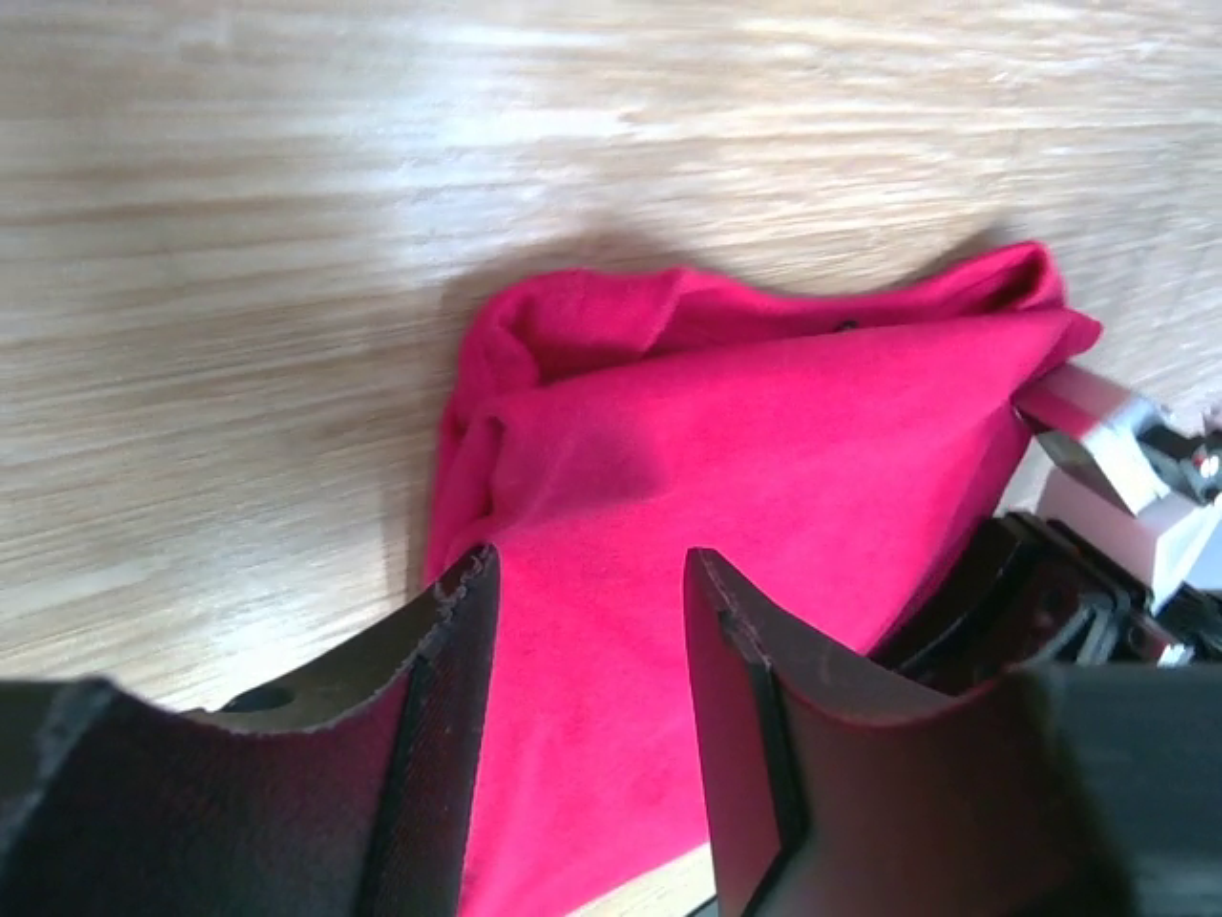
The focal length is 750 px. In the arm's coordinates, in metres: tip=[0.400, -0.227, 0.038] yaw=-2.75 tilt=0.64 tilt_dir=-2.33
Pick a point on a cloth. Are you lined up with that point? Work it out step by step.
Cloth: at (634, 421)
Where the gripper would land if lowered vertically: (569, 527)
Error right in the image: about 0.016 m
Error up in the image: about 0.021 m
Image right, in the arm's axes = (cos(yaw), sin(yaw)) = (cos(-2.75), sin(-2.75)) = (-0.924, -0.382)
Image up, in the arm's axes = (-sin(yaw), cos(yaw)) = (0.382, -0.924)
Move = error right * image right + error up * image up = 0.016 * (-0.924, -0.382) + 0.021 * (0.382, -0.924) = (-0.007, -0.026) m
New position = tip + move = (0.400, -0.227) + (-0.007, -0.026) = (0.393, -0.253) m
Length of the move = sqrt((-0.007)^2 + (-0.026)^2) = 0.027 m
Lined up (within 0.02 m)? 0.027 >= 0.02, so no
